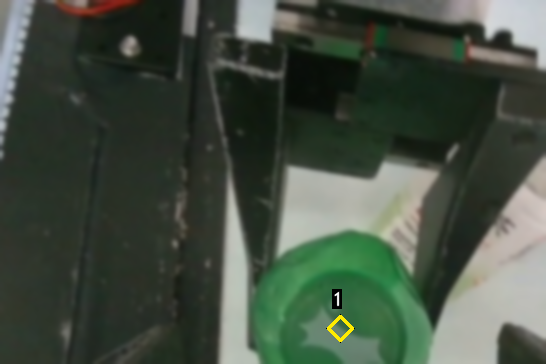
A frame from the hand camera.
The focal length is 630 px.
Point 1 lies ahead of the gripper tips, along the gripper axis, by 2.3 centimetres.
